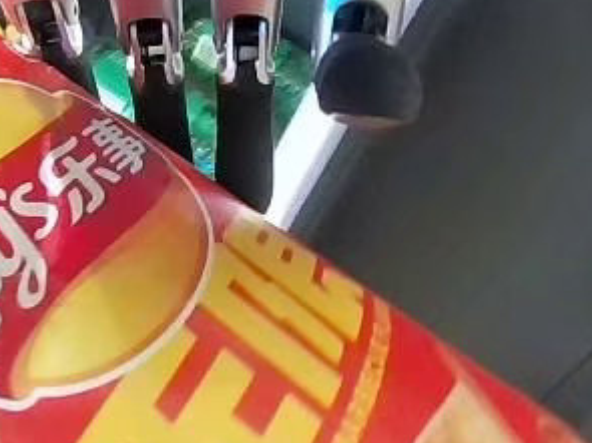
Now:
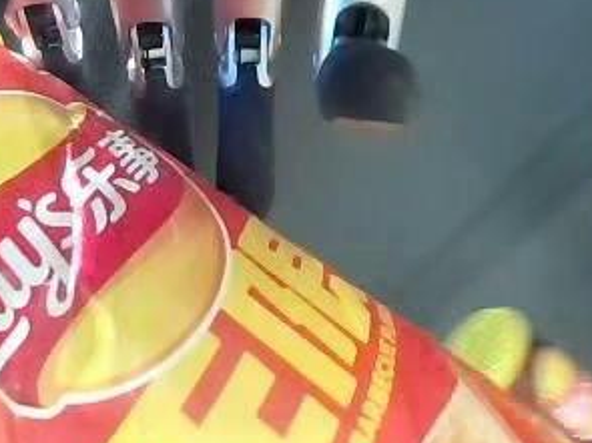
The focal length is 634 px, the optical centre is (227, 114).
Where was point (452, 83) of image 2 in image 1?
out of view
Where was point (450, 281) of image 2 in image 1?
out of view
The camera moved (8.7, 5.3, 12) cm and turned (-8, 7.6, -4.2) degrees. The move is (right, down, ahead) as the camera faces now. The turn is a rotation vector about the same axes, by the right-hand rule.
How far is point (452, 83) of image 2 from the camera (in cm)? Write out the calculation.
In image 1: out of view, so can't triangulate
Estimated depth ≈ 42.7 cm
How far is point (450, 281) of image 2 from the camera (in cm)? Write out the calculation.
In image 1: out of view, so can't triangulate
Estimated depth ≈ 48.6 cm
